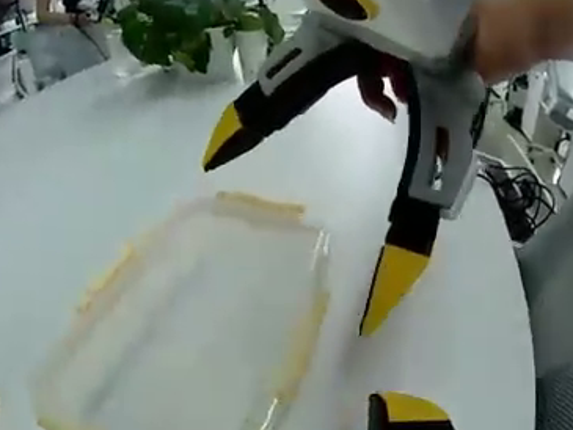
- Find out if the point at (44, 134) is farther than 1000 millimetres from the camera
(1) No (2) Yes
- (1)
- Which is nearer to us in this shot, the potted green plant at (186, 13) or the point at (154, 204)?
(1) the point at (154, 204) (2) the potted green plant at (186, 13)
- (1)
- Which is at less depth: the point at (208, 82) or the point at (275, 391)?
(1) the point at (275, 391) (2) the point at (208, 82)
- (1)
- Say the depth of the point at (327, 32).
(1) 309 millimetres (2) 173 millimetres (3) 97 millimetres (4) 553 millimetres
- (2)
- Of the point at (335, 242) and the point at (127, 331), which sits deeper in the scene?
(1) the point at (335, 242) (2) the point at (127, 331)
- (1)
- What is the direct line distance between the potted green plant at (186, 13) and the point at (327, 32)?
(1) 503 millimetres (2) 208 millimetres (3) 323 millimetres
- (1)
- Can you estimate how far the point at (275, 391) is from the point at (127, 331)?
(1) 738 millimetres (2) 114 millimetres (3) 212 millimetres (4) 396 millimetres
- (2)
